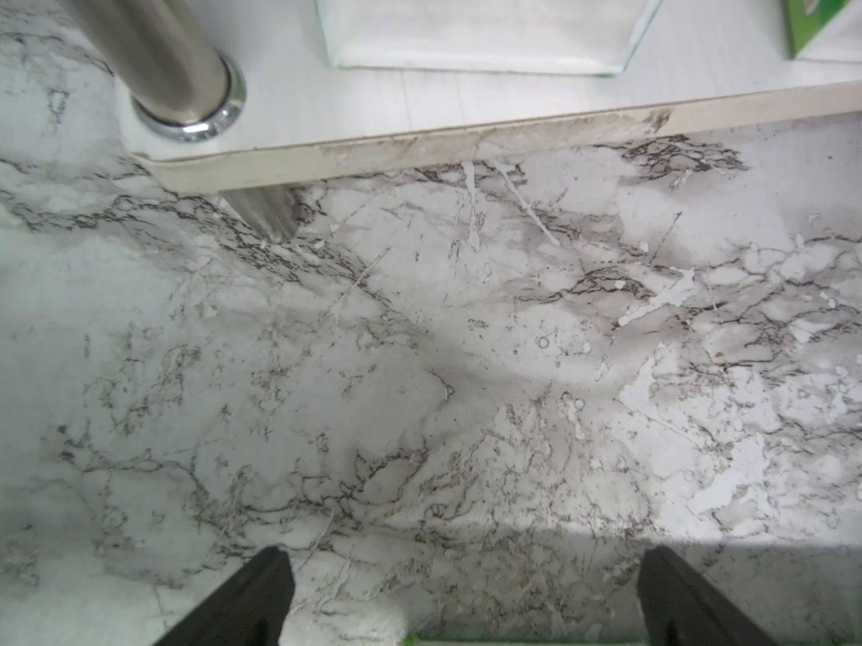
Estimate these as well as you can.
Along the gripper's pointing direction, the chrome leg at 262,205 lies ahead of the fingertips by 9.2cm.
The TCP must translate sideways to align with the chrome leg at 262,205, by 7.5cm left.
